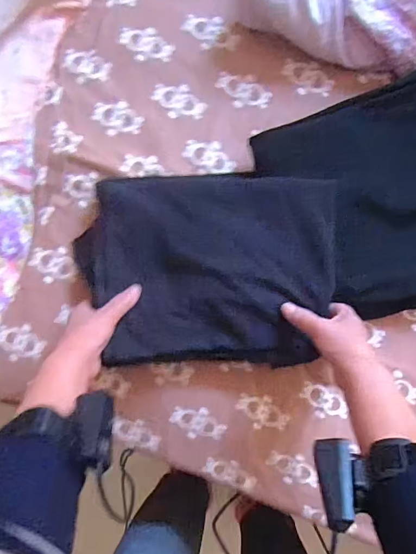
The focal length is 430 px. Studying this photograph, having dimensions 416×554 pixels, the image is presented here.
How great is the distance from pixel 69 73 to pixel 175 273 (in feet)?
1.087

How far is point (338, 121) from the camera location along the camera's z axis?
552 millimetres

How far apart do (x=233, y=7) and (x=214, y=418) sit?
595 mm

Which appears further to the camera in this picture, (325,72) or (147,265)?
(325,72)

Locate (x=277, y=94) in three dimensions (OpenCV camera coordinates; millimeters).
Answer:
(100, -262, 621)

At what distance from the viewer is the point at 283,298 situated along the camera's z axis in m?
0.572

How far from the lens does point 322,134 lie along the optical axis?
1.807ft

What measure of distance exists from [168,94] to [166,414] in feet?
1.525

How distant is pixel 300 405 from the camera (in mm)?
620

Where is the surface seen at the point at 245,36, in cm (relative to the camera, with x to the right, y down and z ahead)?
(5.5, -35.1, 63.0)

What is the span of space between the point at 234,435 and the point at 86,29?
61.8 cm

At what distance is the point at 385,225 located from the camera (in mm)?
585

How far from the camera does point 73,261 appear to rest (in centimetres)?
61.8

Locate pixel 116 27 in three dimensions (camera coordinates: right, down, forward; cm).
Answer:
(-13.1, -35.8, 62.2)

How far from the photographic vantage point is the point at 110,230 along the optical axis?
583 millimetres

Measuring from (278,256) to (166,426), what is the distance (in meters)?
0.296

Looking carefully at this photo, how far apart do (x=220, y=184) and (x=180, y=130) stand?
0.428 feet

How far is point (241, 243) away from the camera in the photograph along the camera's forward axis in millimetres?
558

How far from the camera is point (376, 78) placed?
0.628 meters

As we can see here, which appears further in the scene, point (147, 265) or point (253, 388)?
point (253, 388)
